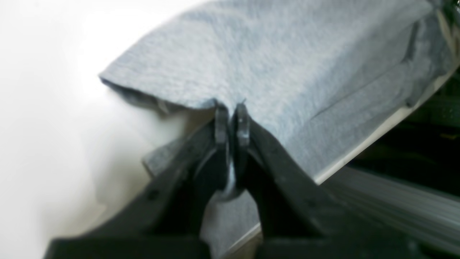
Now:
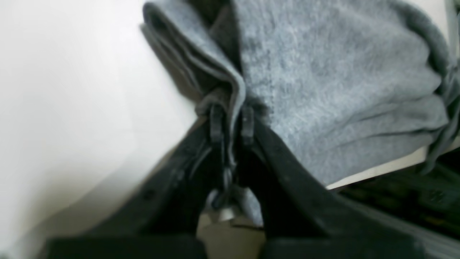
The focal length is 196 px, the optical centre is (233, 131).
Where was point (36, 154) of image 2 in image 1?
out of view
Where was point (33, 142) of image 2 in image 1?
out of view
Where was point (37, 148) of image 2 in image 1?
out of view
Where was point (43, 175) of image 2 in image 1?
out of view
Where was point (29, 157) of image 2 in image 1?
out of view
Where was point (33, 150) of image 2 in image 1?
out of view
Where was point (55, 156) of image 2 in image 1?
out of view
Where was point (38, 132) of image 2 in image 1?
out of view
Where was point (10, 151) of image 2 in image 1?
out of view
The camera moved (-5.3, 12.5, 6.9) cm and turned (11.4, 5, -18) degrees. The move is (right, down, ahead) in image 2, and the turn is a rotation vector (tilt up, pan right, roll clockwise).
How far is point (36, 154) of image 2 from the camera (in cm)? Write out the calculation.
Match in image 1: out of view, so can't triangulate
Depth by eye ≈ 8.8 cm
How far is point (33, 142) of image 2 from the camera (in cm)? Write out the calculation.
Match in image 1: out of view, so can't triangulate
Depth by eye ≈ 8.7 cm
